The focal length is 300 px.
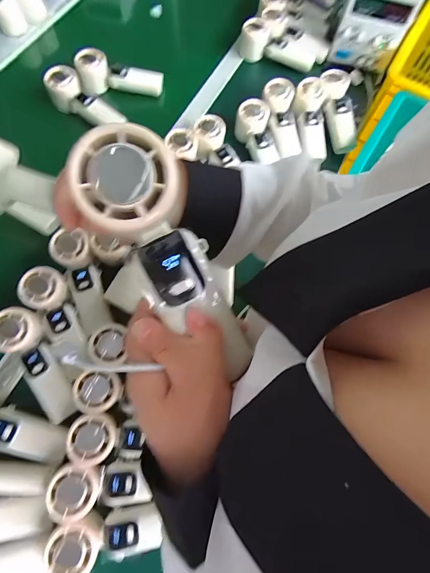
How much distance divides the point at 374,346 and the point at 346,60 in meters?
0.78

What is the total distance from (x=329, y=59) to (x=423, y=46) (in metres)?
0.42

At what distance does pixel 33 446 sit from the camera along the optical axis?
0.38 metres

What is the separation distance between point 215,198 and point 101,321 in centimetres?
30.6

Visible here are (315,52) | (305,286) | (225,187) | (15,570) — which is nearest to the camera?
(305,286)

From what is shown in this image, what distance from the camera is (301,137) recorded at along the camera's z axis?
587 mm

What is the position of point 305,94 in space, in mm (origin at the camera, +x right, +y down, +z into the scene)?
(177, -377, 591)

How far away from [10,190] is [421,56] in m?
1.17

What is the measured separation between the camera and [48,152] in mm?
679

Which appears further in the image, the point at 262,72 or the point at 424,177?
the point at 262,72

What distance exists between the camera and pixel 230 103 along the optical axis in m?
0.73

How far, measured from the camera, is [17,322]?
0.40 m

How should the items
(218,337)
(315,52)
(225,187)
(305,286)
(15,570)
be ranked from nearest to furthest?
1. (305,286)
2. (218,337)
3. (225,187)
4. (15,570)
5. (315,52)

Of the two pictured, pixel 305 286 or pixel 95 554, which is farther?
pixel 95 554

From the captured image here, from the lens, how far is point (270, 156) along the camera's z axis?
0.56 m

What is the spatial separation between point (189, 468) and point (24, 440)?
0.33m

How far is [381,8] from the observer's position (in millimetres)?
581

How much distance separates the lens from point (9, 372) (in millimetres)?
440

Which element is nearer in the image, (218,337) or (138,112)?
(218,337)

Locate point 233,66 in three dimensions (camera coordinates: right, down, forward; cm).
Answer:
(4.2, -49.3, 67.4)

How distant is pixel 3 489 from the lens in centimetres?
35.4

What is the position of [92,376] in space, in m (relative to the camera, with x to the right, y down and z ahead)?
(-0.158, 0.117, 0.389)

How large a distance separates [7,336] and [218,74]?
677 mm
